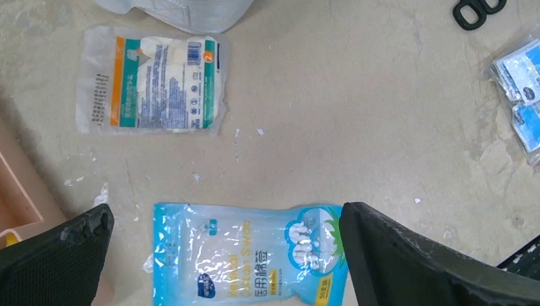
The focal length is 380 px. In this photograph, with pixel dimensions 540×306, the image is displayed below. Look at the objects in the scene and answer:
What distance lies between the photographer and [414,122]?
378 millimetres

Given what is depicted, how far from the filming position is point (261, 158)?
13.78 inches

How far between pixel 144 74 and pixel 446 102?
11.54 inches

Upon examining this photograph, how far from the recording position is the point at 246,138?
34.9 centimetres

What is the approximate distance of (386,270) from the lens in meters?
0.118

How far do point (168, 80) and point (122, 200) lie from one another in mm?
113

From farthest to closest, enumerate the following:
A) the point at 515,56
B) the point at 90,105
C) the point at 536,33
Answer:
the point at 536,33 > the point at 515,56 > the point at 90,105

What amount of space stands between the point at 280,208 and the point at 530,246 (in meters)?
0.255

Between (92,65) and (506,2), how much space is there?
0.422 metres

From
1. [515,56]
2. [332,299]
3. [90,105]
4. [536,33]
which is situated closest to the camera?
[90,105]

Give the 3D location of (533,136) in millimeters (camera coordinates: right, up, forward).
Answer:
(264, 17, 389)

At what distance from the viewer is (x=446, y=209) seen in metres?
0.376

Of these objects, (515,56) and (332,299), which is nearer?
(332,299)

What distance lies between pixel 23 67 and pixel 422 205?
0.389 meters

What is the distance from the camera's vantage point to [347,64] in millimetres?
371

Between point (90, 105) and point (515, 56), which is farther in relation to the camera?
point (515, 56)

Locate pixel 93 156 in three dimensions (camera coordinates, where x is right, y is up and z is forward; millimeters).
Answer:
(-155, -3, 326)

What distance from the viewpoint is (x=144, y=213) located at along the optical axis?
0.329 m

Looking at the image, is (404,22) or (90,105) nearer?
(90,105)

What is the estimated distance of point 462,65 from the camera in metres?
0.391

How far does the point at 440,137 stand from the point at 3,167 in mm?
393

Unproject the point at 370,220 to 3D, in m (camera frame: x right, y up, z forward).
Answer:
(0.035, -0.023, 0.134)

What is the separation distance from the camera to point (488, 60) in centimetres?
39.6
